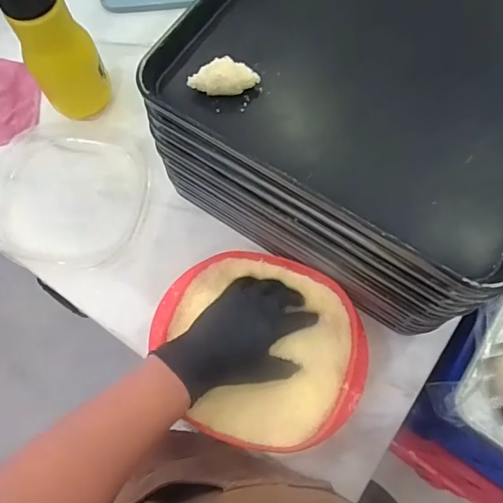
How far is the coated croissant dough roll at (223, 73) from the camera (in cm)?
44.5
